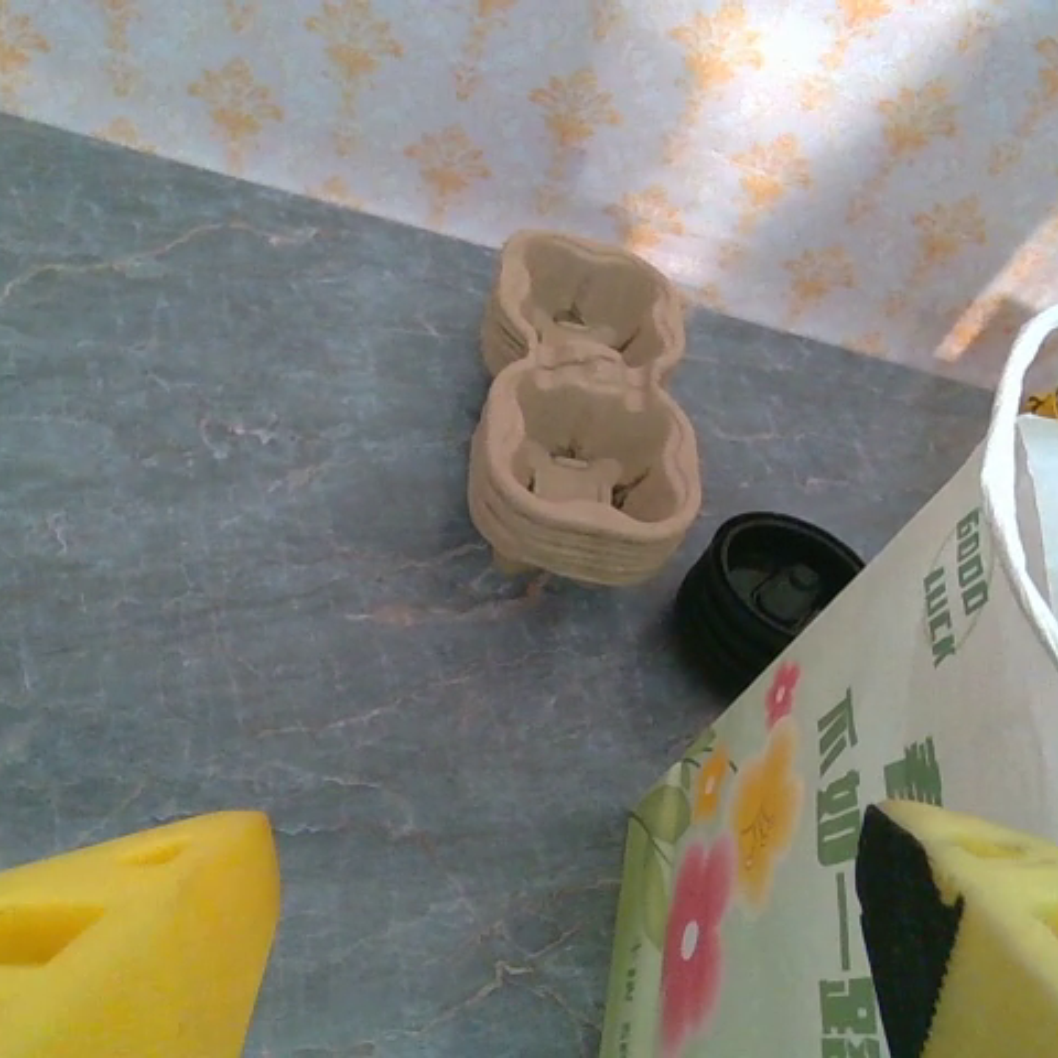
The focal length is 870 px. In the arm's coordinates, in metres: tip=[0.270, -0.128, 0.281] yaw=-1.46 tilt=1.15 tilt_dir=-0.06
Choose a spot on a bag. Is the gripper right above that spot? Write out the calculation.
Bag: pixel (986, 682)
Spot straight below the gripper: below the image
Gap right in the image ≈ 0.099 m
Gap up in the image ≈ 0.051 m
Image right, in the arm's axes = (cos(yaw), sin(yaw)) = (cos(-1.46), sin(-1.46)) = (0.111, -0.994)
Image up, in the arm's axes = (-sin(yaw), cos(yaw)) = (0.994, 0.111)
Move = gap right × image right + gap up × image up = 0.099 × (0.111, -0.994) + 0.051 × (0.994, 0.111) = (0.062, -0.093) m
Target = tip + move = (0.270, -0.128) + (0.062, -0.093) = (0.332, -0.221) m
Length of the move = √(0.062² + (-0.093)²) = 0.112 m
Lined up (within 0.02 m)? 0.112 ≥ 0.02, so no
